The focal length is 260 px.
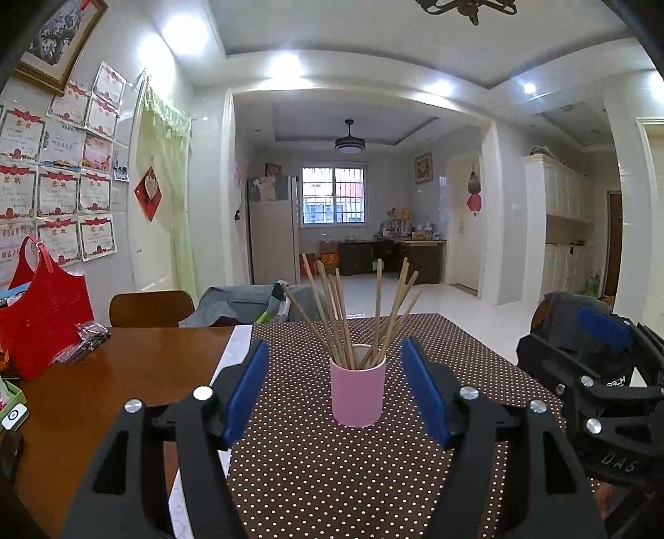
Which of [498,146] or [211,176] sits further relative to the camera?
[498,146]

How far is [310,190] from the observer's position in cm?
468.9

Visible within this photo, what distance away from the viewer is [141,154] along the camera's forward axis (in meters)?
1.215

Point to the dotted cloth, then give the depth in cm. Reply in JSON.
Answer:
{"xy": [374, 477], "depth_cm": 24.4}

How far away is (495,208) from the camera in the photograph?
2.610 meters

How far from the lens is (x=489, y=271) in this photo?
284.3cm

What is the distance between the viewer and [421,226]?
170.30 inches

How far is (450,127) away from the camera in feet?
9.940

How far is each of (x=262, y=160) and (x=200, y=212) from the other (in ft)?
8.899

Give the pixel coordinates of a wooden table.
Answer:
[104,386]

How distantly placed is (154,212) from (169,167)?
0.376 meters

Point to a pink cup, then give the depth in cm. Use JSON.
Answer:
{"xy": [357, 393], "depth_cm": 32.3}

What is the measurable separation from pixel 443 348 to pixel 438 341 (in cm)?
3.8

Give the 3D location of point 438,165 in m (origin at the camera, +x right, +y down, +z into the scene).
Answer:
(1.717, -1.846, 3.677)

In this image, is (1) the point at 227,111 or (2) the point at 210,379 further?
(1) the point at 227,111

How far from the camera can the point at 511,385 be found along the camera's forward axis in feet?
1.264

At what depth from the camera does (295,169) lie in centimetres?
451.2

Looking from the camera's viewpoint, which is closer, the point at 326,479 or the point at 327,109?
the point at 326,479

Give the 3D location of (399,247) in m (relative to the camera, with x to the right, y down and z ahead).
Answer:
(1.104, -0.507, 4.248)

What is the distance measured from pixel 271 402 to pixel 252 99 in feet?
8.864
